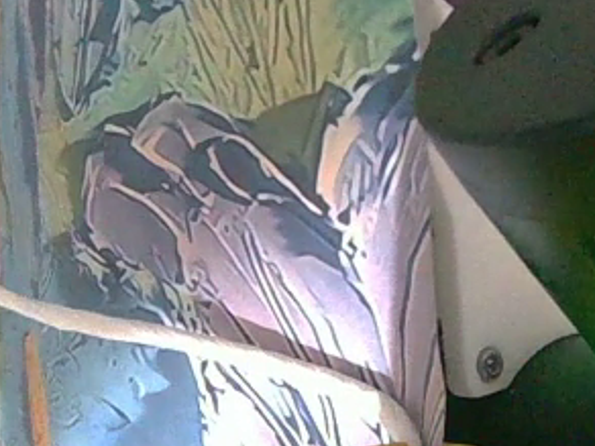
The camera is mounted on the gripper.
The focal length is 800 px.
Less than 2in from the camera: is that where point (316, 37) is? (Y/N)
N.
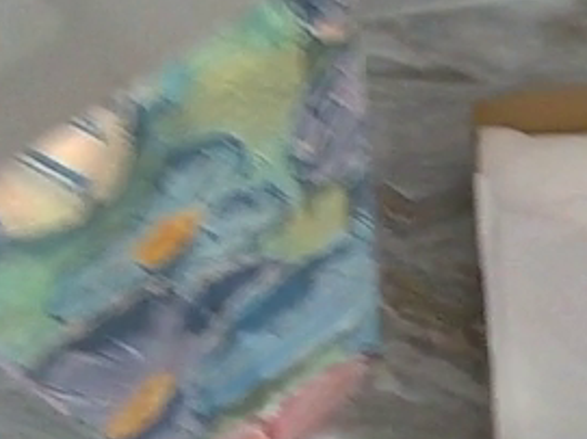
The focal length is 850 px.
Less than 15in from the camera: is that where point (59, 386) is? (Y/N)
Y.
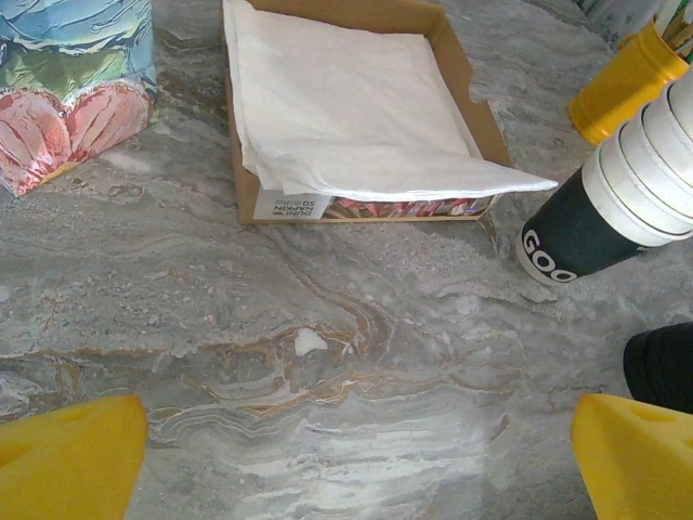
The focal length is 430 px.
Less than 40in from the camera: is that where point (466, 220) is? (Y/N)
Y.
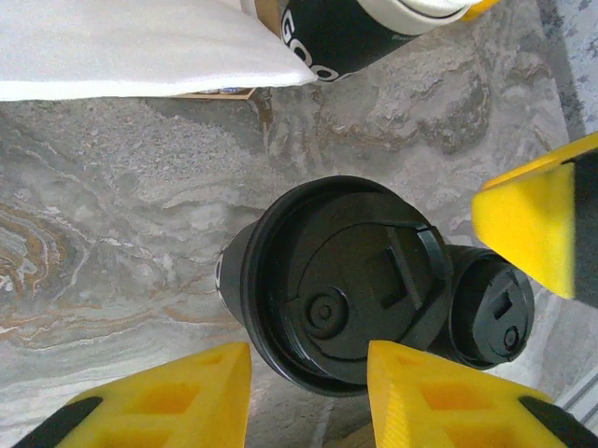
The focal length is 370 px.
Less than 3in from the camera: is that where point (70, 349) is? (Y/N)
N.
